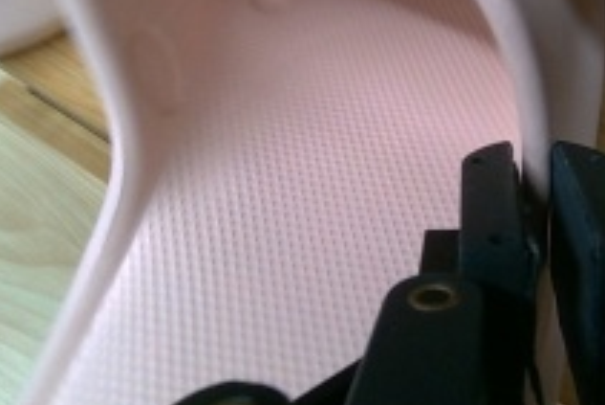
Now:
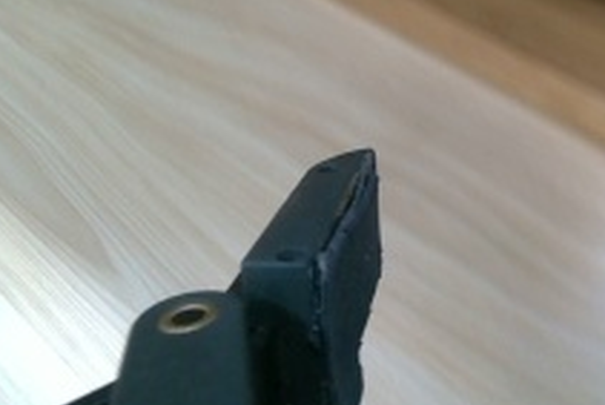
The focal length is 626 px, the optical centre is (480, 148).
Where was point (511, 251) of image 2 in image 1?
out of view
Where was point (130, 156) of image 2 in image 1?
out of view
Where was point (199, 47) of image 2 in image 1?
hidden
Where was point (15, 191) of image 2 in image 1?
out of view
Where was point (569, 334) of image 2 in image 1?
out of view
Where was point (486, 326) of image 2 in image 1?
out of view
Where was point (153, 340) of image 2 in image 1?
on the gripper
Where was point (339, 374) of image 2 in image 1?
on the gripper
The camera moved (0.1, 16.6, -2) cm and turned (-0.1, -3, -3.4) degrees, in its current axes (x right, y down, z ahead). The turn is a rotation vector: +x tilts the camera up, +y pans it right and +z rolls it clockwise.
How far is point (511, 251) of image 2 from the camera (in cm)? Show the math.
Match in image 1: out of view, so can't triangulate
Depth by eye ≈ 28.1 cm
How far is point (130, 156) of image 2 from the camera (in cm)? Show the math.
Match in image 1: out of view, so can't triangulate
Depth by eye ≈ 31.6 cm
